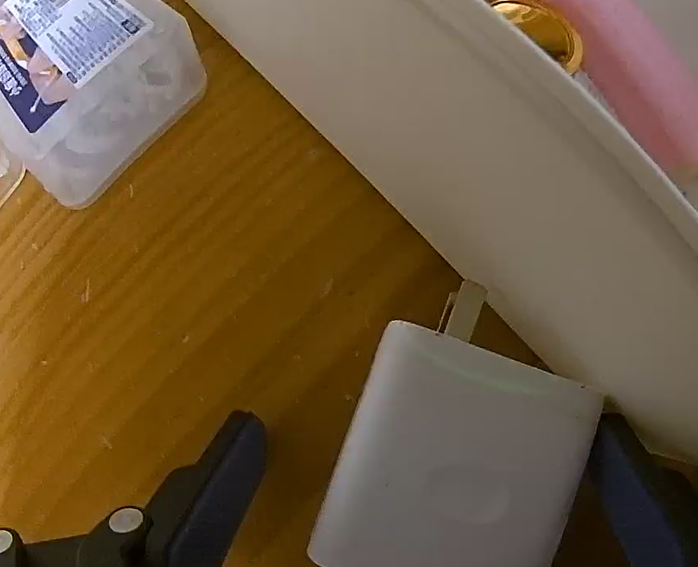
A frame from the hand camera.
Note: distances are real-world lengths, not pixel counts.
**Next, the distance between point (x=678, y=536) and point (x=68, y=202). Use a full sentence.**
As the crow flies, point (x=678, y=536) to point (x=68, y=202) is 16.6 centimeters.

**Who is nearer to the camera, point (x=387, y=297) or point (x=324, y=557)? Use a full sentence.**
Between point (x=324, y=557) and point (x=387, y=297), the nearer to the camera turns out to be point (x=324, y=557).

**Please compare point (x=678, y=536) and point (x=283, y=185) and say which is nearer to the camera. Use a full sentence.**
Looking at point (x=678, y=536) and point (x=283, y=185), what sits nearer the lens is point (x=678, y=536).

